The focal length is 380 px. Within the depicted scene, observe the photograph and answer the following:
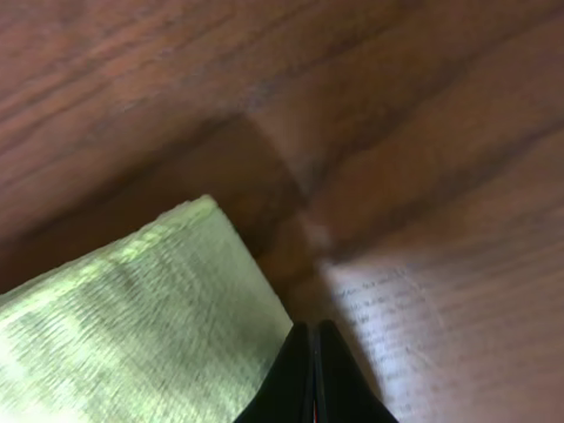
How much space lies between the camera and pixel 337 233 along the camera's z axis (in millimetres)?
109

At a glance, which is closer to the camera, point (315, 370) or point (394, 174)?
point (315, 370)

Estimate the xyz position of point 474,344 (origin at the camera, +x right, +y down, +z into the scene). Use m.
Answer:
(0.058, 0.040, 0.110)

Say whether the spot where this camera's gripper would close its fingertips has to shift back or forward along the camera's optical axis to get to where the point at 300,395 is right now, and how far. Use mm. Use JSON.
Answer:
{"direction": "back", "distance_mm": 34}

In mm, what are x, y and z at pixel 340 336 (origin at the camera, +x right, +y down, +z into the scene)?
(13, 27, 82)

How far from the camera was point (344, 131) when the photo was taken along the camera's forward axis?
101 millimetres

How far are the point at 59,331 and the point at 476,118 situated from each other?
0.404 feet

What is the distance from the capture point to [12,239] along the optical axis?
0.442 ft

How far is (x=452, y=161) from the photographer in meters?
0.097

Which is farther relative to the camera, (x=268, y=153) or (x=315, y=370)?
(x=268, y=153)

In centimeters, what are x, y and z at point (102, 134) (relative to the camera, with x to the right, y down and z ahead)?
(-5.3, -2.3, 11.6)

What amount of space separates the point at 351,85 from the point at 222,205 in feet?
0.164

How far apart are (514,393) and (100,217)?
0.140 m

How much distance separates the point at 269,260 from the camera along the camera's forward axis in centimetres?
11.6

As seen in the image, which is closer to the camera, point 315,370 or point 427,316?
point 315,370

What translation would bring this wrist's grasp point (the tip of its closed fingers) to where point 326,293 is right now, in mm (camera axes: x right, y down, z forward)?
(7, -10, 21)

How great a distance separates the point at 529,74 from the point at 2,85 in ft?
0.480

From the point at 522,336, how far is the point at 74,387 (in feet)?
0.418

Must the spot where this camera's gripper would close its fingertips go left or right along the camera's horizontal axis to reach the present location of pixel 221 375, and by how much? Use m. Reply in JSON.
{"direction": "left", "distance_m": 0.023}

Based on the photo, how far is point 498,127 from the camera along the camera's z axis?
0.092 meters

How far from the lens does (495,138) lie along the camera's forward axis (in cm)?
9.3

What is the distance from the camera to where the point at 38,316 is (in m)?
0.107

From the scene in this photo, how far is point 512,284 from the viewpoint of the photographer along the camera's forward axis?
10.2 cm

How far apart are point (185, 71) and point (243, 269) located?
5.7cm

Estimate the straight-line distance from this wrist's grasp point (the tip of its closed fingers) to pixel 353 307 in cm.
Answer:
2.6
